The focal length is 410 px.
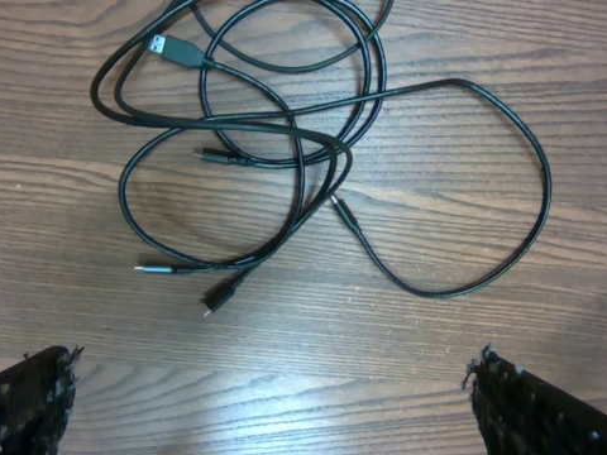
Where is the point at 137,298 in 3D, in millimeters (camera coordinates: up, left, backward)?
(-57, 132, -319)

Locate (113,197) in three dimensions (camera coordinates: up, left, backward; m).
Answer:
(0.023, 0.145, -0.305)

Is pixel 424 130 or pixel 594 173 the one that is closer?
pixel 424 130

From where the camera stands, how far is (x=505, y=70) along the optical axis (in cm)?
32.7

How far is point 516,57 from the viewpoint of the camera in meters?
0.326

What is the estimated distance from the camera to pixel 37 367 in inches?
3.12

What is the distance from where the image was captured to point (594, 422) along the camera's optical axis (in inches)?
2.61

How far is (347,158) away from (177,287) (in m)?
0.167

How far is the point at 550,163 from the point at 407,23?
161 millimetres

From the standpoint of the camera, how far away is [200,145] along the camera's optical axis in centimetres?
30.7

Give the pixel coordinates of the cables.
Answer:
(291, 140)

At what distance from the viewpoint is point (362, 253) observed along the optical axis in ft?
1.099

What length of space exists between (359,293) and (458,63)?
0.195 m

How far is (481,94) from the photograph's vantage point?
1.062ft

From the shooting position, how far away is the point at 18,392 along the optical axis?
0.239 feet

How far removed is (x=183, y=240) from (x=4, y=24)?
200 mm

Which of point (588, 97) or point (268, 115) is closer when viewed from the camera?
point (268, 115)
